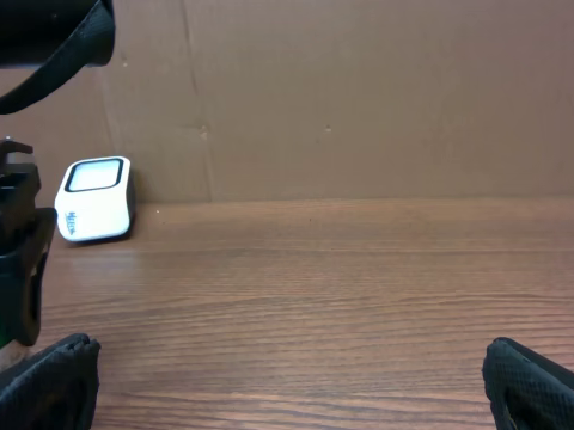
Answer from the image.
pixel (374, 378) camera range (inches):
12.2
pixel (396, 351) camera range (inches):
13.1
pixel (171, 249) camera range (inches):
20.4
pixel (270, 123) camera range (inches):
23.4
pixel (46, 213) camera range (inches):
8.8
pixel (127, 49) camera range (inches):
22.0
